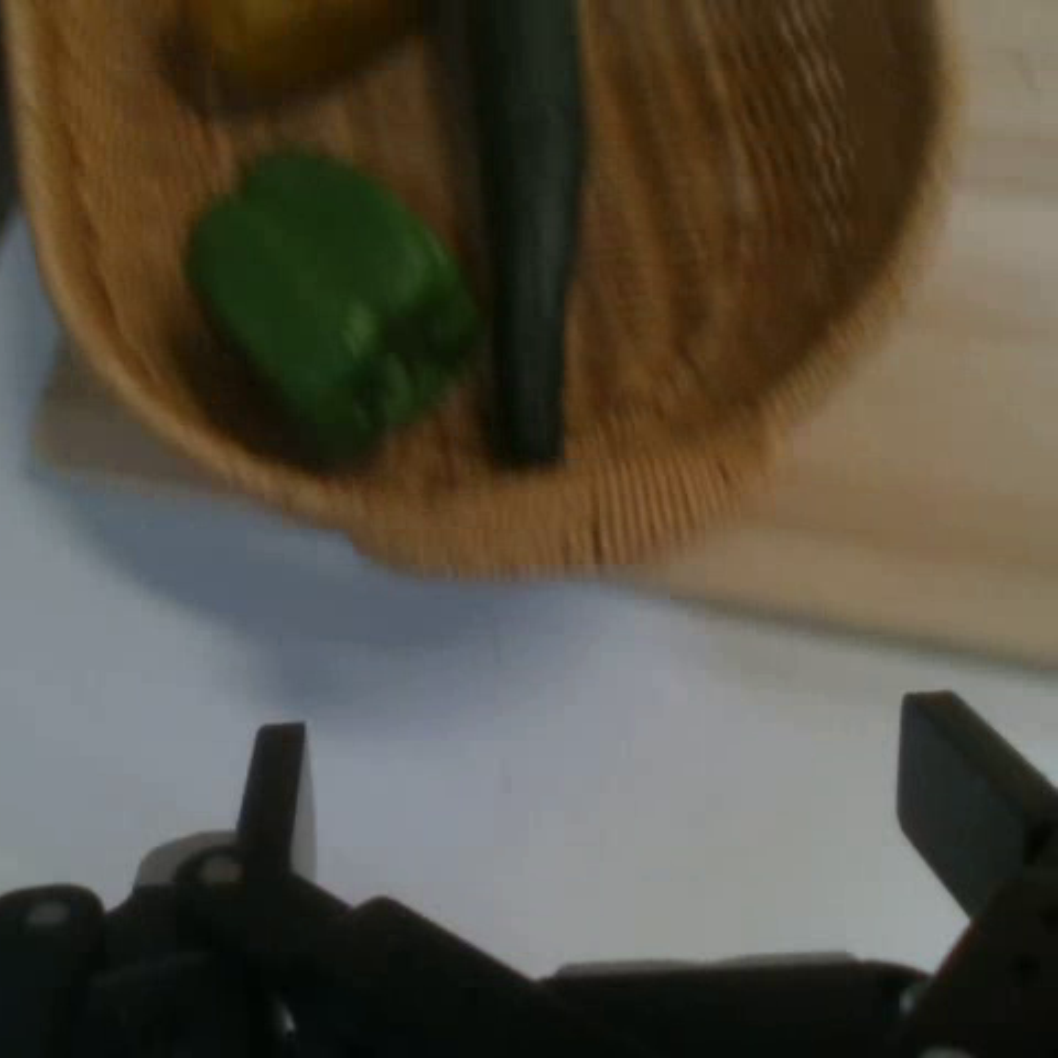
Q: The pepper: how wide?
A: 2.5 inches
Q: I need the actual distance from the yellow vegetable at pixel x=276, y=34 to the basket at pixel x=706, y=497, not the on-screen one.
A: 8.2 inches
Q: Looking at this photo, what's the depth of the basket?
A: 13.6 inches
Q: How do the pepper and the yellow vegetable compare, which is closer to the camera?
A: the pepper
